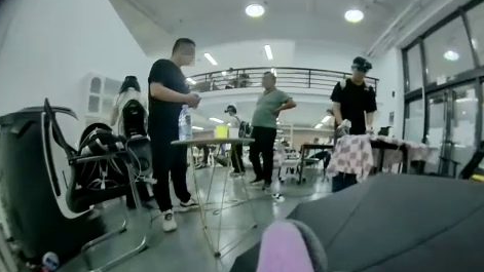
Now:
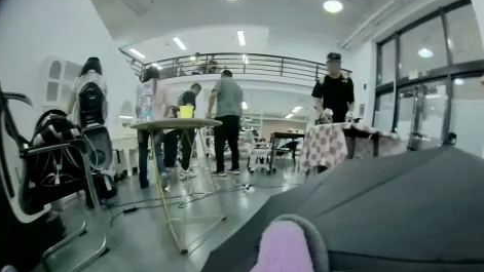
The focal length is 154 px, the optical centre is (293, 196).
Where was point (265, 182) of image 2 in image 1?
[295, 191]
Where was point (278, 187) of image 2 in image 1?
[308, 196]
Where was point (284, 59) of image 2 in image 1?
[311, 70]
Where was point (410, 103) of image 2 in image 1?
[440, 109]
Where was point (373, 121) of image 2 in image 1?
[404, 129]
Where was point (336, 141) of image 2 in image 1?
[363, 152]
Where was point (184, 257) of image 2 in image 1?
[217, 259]
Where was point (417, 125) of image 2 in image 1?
[449, 132]
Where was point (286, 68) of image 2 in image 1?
[313, 79]
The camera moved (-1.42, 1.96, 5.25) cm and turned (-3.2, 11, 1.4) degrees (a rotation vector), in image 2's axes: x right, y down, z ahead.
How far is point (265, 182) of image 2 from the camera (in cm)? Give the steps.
Same point in image 1: (295, 191)
Lens distortion: small
Without the rotation = (295, 191) rotated by (3.2, -11, -1.4) degrees = (265, 183)
Parallax in y = 183 - 182 = 1 px, too small to triangulate
Estimated depth ≈ 215.9 cm
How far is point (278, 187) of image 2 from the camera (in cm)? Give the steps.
Same point in image 1: (308, 196)
Lens distortion: small
Without the rotation = (308, 196) rotated by (3.2, -11, -1.4) degrees = (278, 187)
Parallax in x = 278 - 278 = 0 px, too small to triangulate
Estimated depth ≈ 198.8 cm
